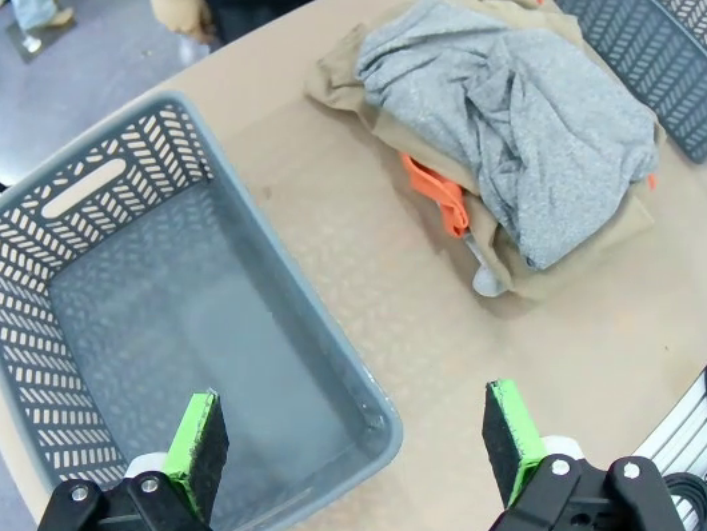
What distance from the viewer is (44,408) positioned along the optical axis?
0.961 feet

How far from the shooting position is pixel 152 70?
59.79 inches

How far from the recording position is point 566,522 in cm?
8.8

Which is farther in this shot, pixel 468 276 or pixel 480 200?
pixel 468 276

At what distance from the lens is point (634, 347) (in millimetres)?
404

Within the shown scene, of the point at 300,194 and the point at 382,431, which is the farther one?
the point at 300,194

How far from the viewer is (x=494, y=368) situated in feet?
1.31

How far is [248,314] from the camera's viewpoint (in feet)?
1.33

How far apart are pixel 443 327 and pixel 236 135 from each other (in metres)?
0.27

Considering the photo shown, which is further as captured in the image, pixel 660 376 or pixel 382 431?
pixel 660 376

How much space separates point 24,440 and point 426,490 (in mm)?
309

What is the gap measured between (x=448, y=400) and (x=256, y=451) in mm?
165

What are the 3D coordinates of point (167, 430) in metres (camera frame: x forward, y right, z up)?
(0.377, -0.158, -0.142)

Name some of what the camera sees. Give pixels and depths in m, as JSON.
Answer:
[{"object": "dark grey garment", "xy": [516, 128], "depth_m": 0.344}]

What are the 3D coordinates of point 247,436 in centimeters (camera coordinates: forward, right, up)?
(37.8, -8.7, -14.3)

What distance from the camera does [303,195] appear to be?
0.44m

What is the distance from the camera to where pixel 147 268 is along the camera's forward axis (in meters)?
0.41

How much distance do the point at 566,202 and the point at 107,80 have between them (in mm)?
1700
